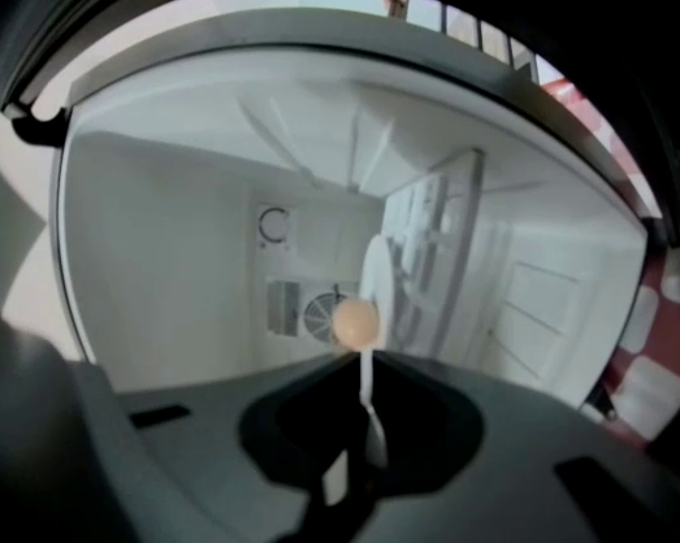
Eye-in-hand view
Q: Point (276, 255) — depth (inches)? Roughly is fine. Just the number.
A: 10
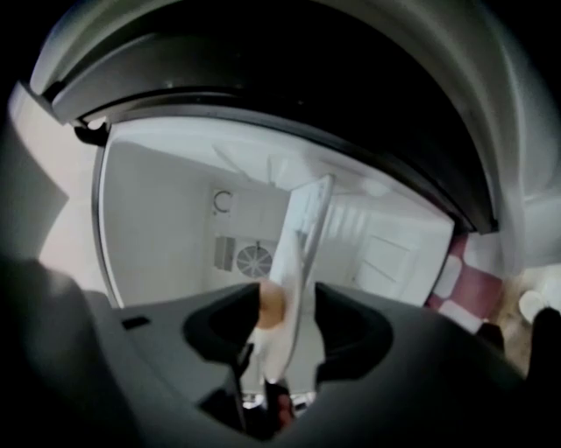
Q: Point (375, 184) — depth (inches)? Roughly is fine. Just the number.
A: 3
